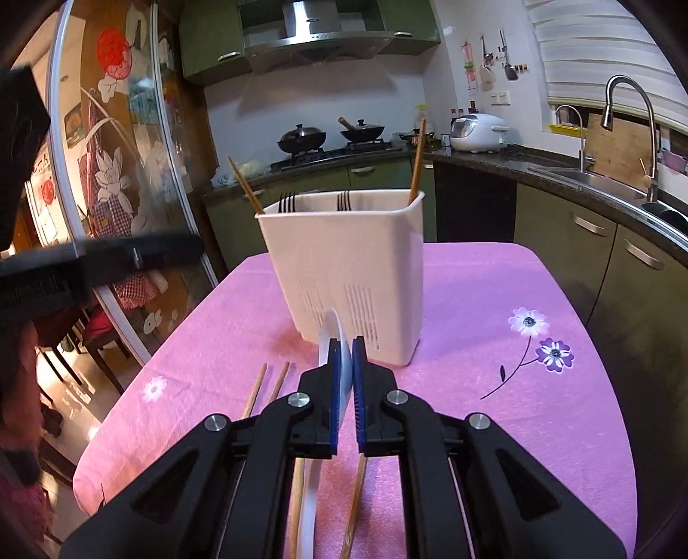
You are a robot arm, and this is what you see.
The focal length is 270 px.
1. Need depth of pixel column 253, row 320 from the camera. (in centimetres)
Roughly 36.0cm.
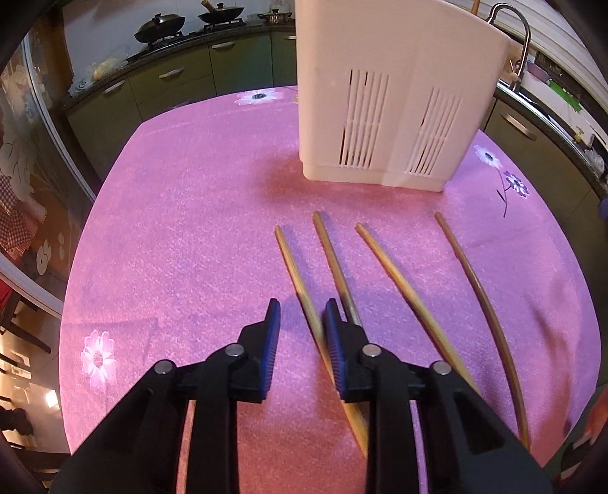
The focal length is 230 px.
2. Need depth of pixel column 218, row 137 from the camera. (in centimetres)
Roughly 23.0cm.
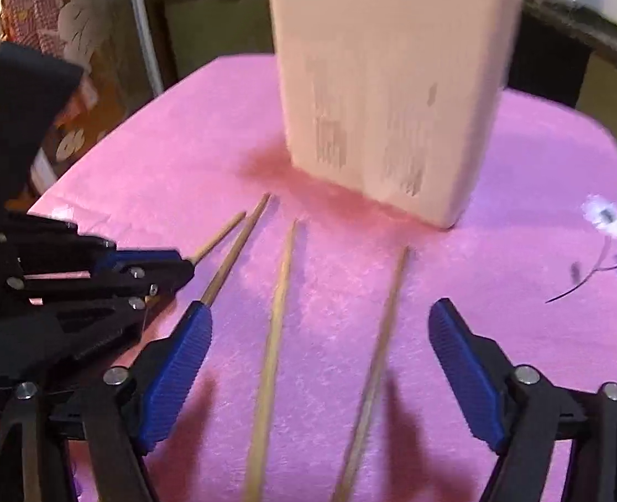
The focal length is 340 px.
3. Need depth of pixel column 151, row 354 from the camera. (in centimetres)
Roughly 8.7cm.
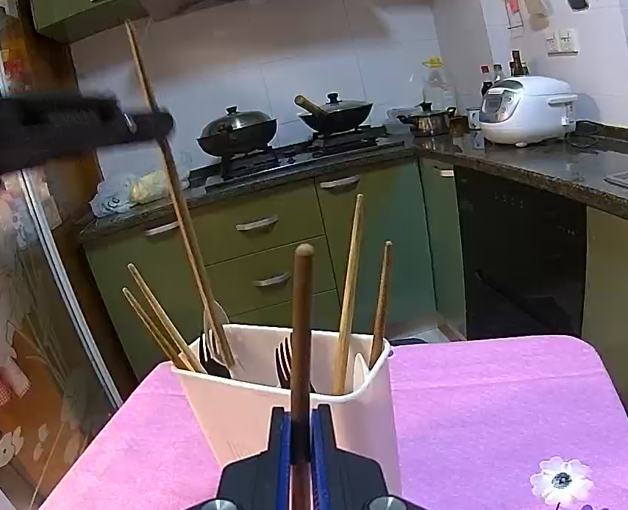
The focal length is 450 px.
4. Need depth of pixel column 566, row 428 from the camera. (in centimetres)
Roughly 34.9cm.
